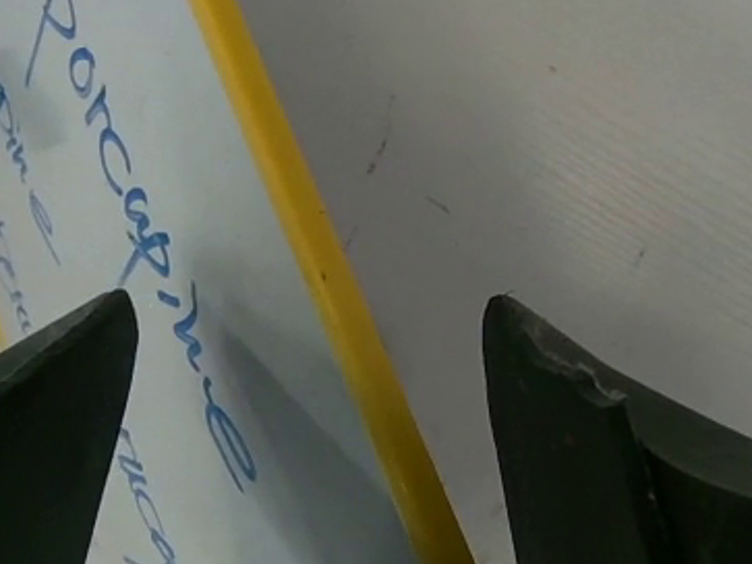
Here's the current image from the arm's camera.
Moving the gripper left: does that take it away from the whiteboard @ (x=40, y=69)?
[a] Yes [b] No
b
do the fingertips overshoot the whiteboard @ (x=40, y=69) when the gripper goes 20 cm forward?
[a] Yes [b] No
a
